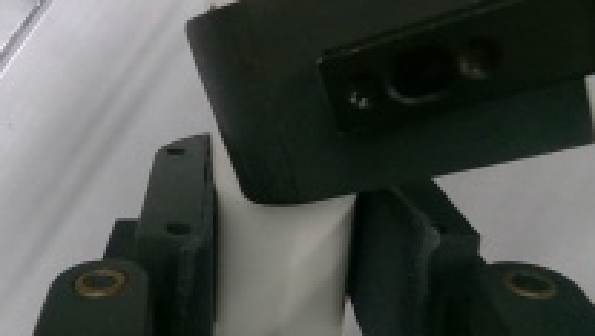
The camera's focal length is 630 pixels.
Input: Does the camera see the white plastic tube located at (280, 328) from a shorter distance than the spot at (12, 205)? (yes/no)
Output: Yes
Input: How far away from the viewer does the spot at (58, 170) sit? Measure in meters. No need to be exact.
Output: Roughly 0.18 m from the viewpoint.
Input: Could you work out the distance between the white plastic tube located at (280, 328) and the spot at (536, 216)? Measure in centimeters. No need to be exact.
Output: Close to 12 cm.
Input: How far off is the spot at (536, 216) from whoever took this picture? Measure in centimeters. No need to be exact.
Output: The depth is 20 cm.
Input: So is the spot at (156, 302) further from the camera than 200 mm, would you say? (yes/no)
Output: No
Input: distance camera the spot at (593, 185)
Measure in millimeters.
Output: About 201 mm from the camera.
